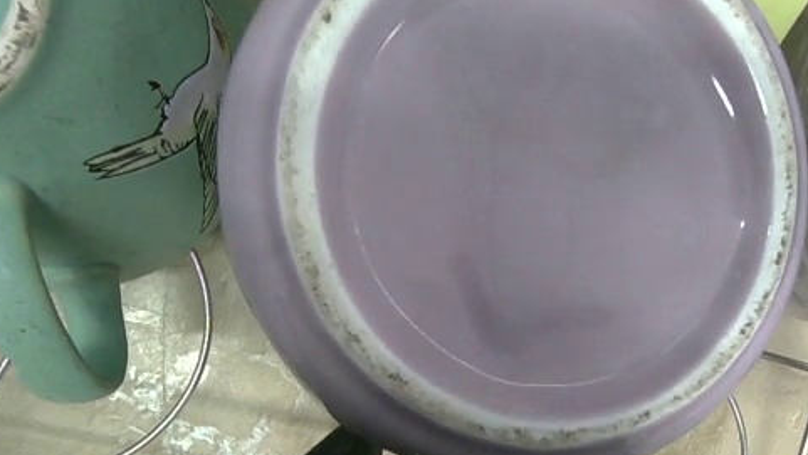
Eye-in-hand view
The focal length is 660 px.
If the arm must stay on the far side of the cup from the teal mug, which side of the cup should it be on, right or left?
Right.
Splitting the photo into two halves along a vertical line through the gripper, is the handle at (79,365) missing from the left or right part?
Right.
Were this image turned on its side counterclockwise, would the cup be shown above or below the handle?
Above.
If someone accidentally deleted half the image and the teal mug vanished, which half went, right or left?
Left.
